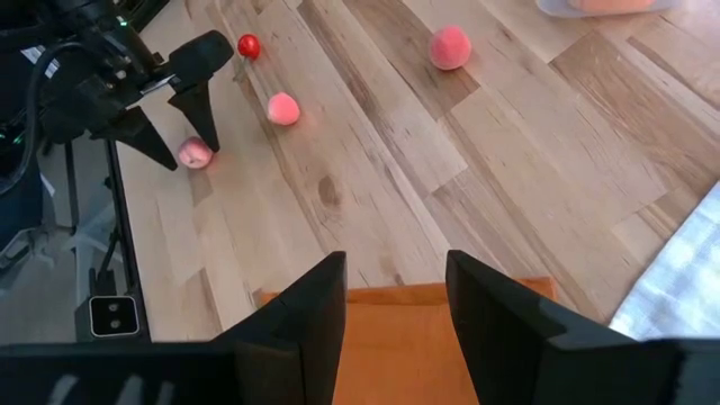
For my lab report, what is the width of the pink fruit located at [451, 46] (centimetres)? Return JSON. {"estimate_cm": 3.1}
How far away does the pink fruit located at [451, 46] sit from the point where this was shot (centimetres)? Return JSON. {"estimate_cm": 28.4}
